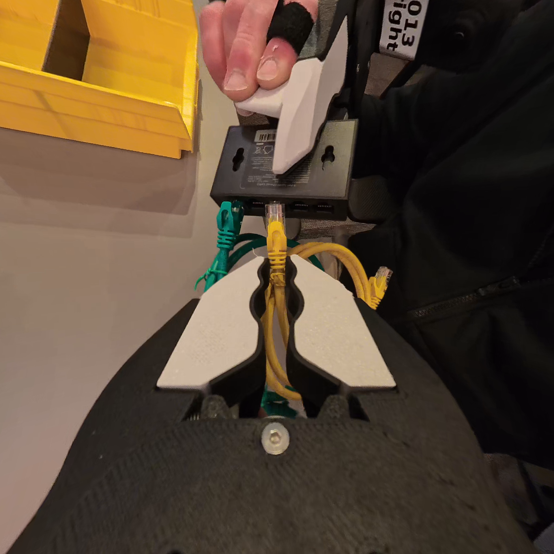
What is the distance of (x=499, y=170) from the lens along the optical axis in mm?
220

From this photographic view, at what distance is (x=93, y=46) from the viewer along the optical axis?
1.137 ft

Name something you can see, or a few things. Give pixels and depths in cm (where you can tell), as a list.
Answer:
- yellow cord [276, 239]
- switch [261, 175]: 13.8 cm

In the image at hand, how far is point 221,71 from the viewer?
16.3 cm

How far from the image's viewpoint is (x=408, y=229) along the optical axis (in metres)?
0.286

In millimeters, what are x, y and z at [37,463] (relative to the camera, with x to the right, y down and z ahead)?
(-240, 187, 232)

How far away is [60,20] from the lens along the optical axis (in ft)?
0.882

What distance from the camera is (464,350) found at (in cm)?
23.3

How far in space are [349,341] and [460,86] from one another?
355mm

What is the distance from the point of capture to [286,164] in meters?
0.124

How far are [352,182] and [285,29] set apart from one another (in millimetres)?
271

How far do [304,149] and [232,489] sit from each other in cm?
13.7

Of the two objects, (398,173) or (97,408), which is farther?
(398,173)

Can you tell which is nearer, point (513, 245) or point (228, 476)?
point (228, 476)

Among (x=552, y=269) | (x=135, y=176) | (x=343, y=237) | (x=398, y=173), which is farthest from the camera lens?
(x=343, y=237)

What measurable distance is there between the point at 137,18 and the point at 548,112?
508 mm

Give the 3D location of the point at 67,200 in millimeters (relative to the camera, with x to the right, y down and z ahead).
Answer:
(-264, -96, 293)

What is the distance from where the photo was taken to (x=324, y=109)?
132 millimetres
